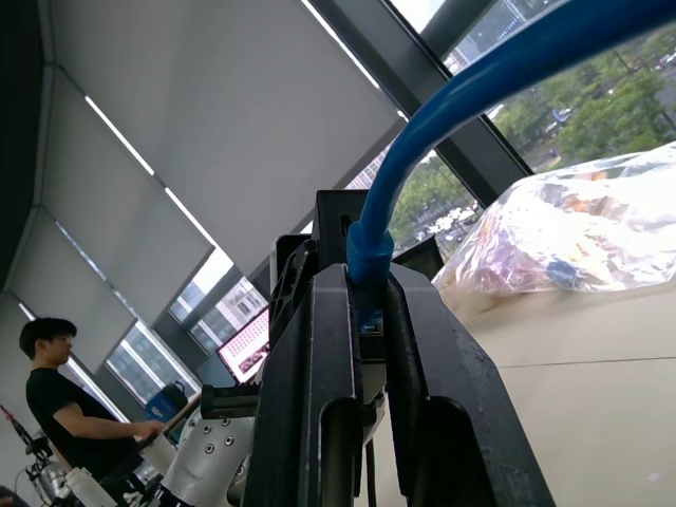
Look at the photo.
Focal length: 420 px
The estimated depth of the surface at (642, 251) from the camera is 38.8 centimetres.
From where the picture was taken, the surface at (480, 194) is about 101.3 centimetres away.
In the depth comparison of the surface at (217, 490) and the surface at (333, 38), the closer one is the surface at (217, 490).
